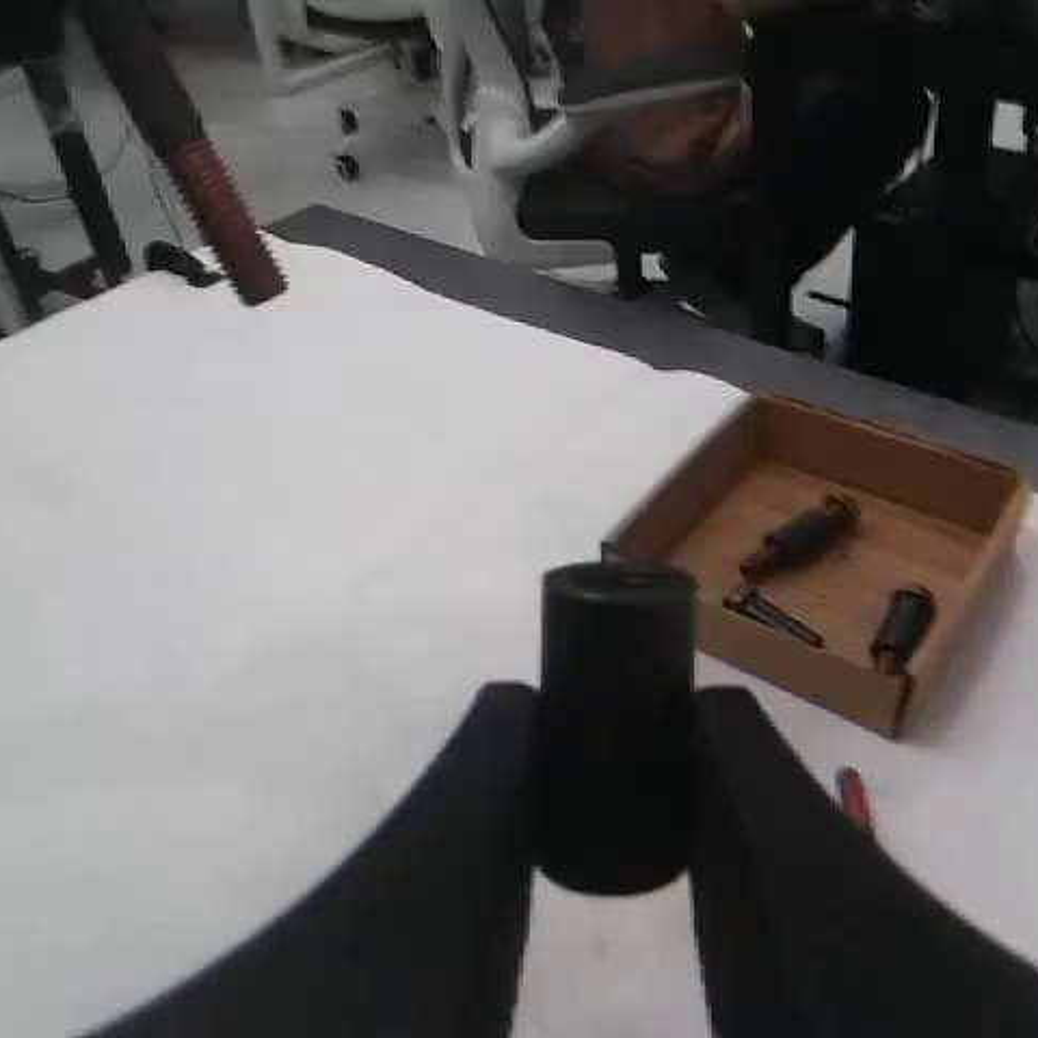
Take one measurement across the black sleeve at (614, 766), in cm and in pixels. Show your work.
True size ≈ 3.6 cm
Edge pixels: (610, 896), (621, 563)
Apparent size = sqrt((621 - 610)^2 + (896 - 563)^2) = 333 px
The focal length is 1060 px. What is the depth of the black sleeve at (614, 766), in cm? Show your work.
Depth = focal length * true size / apparent size = 1060 * 3.6 / 333 = 11.5 cm
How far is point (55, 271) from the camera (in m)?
2.376
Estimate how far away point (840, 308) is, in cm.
194.2
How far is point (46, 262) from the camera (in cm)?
250.9
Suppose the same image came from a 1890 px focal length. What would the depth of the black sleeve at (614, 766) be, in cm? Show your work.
Depth = focal length * true size / apparent size = 1890 * 3.6 / 333 = 20.4 cm
